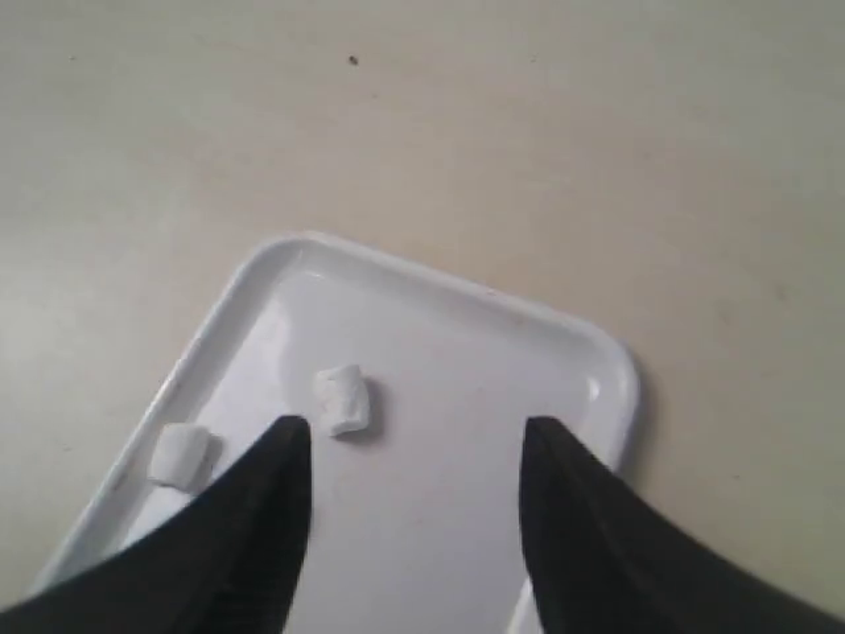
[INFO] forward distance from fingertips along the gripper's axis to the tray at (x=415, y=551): 10.2 centimeters
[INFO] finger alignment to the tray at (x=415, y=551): Left 0.0 centimeters, then down 11.3 centimeters
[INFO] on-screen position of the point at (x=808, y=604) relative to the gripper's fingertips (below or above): Below
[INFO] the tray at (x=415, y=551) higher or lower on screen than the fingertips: Lower
